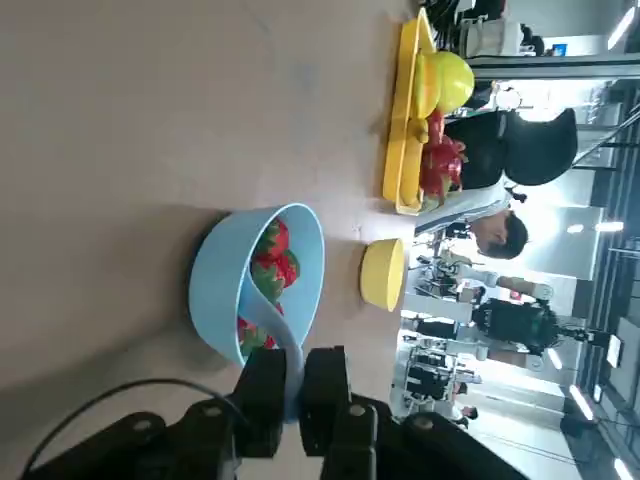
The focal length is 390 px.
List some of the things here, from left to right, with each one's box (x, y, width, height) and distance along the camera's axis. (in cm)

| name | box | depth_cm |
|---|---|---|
| light blue bowl | [189, 204, 136, 161] | 21.7 |
| red strawberry | [237, 316, 19, 27] | 24.8 |
| red strawberry | [240, 328, 27, 29] | 25.9 |
| red strawberry | [251, 258, 34, 46] | 25.8 |
| red strawberry | [255, 218, 34, 41] | 26.7 |
| red strawberry | [275, 250, 25, 38] | 29.0 |
| yellow cup | [360, 239, 45, 73] | 56.8 |
| yellow tray | [383, 8, 53, 207] | 66.3 |
| yellow banana | [412, 51, 15, 68] | 60.8 |
| black office chair | [445, 109, 132, 80] | 120.3 |

